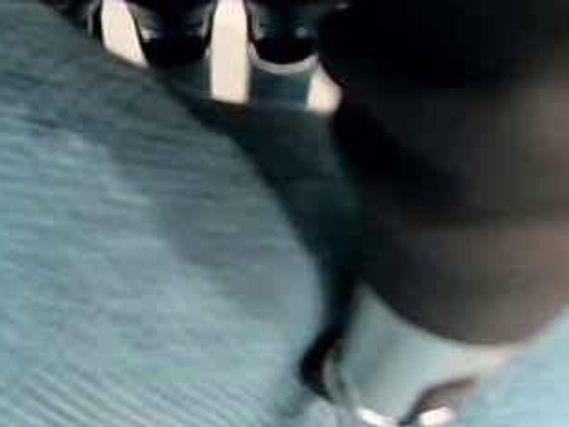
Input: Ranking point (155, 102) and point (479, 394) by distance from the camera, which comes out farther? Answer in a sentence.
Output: I think point (479, 394).
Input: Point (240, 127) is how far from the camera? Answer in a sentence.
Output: It's 4.4 in away.
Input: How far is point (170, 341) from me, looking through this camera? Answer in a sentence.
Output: The camera is 3.7 in from point (170, 341).
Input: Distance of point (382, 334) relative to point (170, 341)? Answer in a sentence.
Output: It comes to 1.4 in.
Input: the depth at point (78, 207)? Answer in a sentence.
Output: It's about 3.9 in away.
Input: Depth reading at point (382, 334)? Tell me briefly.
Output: 3.5 in from the camera.
